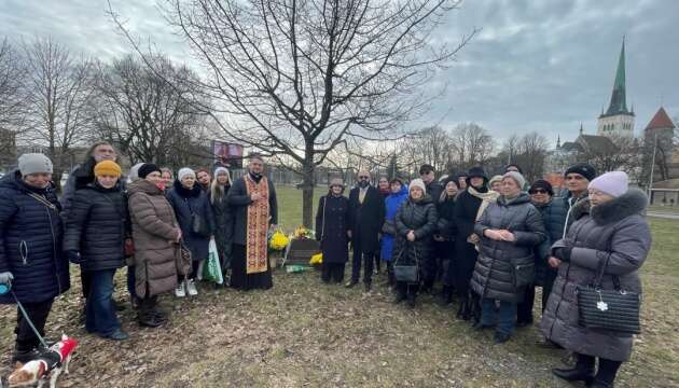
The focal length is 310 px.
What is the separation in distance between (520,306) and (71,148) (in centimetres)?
2845

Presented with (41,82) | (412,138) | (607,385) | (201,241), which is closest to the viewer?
(607,385)

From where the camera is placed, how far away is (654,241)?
38.0 ft

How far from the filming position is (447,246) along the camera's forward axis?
4.71 meters

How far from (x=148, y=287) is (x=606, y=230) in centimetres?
459

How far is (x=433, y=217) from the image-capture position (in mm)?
4332

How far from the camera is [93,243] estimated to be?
326cm

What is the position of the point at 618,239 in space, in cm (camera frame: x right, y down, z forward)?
(223, 37, 251)

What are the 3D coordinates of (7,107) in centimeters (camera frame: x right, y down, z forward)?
(-1584, -413, 1496)

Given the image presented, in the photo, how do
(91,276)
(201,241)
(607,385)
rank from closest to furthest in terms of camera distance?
1. (607,385)
2. (91,276)
3. (201,241)

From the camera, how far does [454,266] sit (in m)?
4.41

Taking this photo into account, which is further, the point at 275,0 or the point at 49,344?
the point at 275,0

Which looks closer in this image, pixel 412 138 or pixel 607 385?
pixel 607 385

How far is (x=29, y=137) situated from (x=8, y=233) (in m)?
23.1

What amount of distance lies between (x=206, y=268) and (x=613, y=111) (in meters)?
97.8

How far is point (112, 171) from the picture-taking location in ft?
10.9

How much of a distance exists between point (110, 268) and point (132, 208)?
26.4 inches

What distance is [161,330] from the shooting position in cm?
371

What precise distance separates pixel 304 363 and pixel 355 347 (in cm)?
61

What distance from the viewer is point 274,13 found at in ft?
15.9

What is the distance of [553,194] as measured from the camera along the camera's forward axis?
4.07 m

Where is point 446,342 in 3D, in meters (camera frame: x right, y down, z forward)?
(1.24, 1.71, 3.62)

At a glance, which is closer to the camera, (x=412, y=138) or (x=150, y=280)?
(x=150, y=280)
